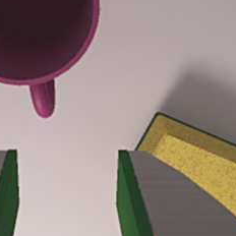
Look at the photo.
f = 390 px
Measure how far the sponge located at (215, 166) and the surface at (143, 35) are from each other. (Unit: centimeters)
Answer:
11.2 centimeters
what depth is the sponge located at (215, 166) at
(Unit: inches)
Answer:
12.2 inches
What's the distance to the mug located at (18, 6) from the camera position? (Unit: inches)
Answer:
10.9 inches
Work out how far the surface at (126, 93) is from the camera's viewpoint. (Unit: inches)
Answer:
12.6 inches
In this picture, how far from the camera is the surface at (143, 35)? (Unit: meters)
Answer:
0.302 meters
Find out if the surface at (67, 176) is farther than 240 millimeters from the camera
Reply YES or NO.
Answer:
YES
